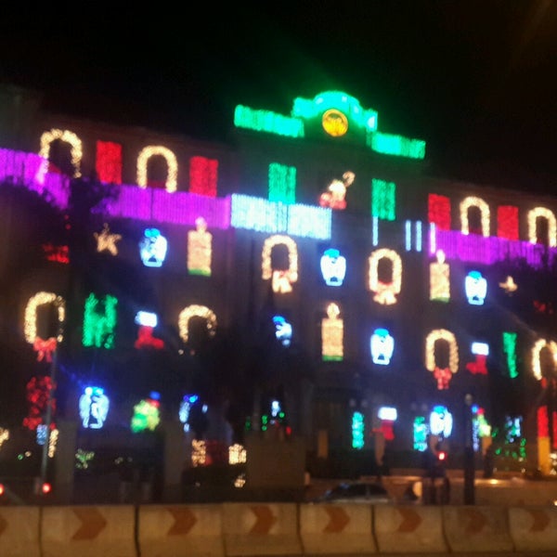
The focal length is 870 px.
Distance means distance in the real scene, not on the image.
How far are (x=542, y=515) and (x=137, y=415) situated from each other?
84.1 ft

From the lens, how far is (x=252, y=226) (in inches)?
1676

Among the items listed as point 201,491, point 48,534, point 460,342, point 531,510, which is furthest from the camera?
point 460,342

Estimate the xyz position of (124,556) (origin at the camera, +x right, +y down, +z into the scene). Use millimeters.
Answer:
(-2545, 4605, 14383)

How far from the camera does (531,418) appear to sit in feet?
153

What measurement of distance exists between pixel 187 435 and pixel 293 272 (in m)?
14.2

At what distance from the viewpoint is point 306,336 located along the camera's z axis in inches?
1699

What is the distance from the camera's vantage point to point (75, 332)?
36.8 meters

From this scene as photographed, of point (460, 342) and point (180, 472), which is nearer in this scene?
point (180, 472)

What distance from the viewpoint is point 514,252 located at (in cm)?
4681

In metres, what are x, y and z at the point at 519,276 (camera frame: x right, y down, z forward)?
(11.96, -0.12, 43.12)

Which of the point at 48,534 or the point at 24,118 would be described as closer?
the point at 48,534

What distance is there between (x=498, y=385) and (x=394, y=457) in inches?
282

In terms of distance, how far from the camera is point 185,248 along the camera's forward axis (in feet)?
139

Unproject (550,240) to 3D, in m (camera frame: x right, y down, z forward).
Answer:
(15.30, -2.12, 48.94)

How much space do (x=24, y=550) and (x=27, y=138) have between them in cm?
2928

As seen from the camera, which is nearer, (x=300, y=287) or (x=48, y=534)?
(x=48, y=534)

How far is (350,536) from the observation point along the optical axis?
15.9m

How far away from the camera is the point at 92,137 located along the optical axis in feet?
137

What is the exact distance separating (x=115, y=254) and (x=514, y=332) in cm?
2182

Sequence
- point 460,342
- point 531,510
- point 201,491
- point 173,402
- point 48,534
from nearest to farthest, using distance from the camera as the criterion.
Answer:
point 48,534
point 531,510
point 201,491
point 173,402
point 460,342

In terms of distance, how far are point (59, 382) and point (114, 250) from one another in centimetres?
771

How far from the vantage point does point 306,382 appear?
41562 millimetres
